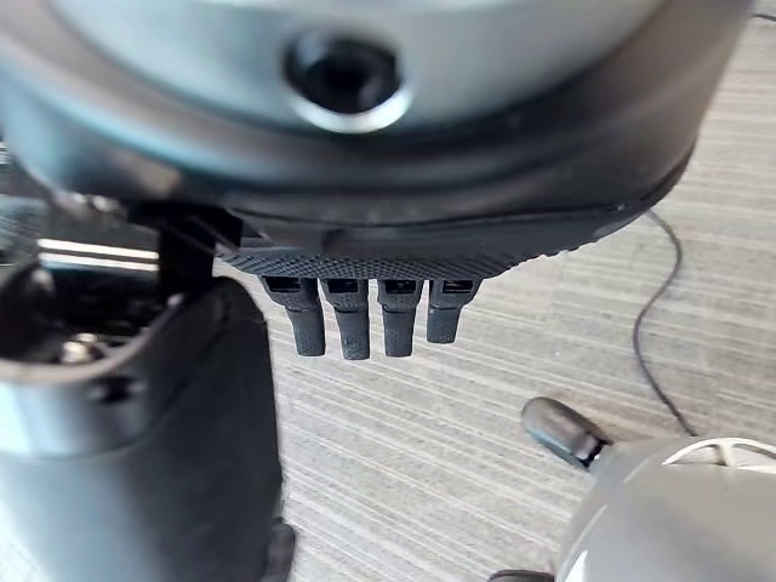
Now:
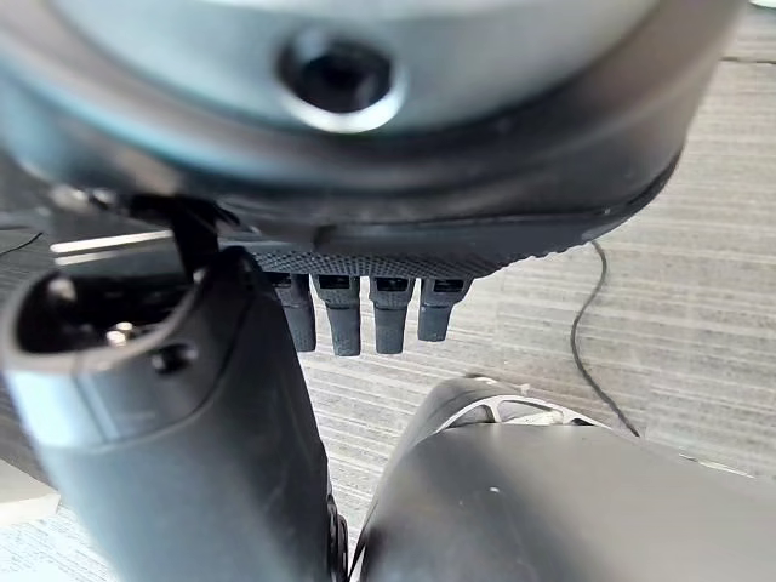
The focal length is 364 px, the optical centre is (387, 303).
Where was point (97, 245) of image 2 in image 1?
moved
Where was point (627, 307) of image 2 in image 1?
[699, 303]
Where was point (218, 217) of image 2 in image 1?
on the gripper
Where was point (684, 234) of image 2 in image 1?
[772, 227]
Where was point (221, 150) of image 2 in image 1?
moved
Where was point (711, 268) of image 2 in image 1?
out of view
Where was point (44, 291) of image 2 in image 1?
on the gripper
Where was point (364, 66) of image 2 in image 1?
on the gripper
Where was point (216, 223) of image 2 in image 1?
on the gripper
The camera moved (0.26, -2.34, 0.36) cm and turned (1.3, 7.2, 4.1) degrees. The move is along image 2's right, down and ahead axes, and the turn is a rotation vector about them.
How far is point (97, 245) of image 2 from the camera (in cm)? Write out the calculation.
Same point in image 1: it moved, so can't triangulate
Depth by eye ≈ 4.7 cm
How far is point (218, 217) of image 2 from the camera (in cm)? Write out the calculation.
Same point in image 1: it moves with the camera, so can't triangulate
Depth by eye ≈ 5.8 cm
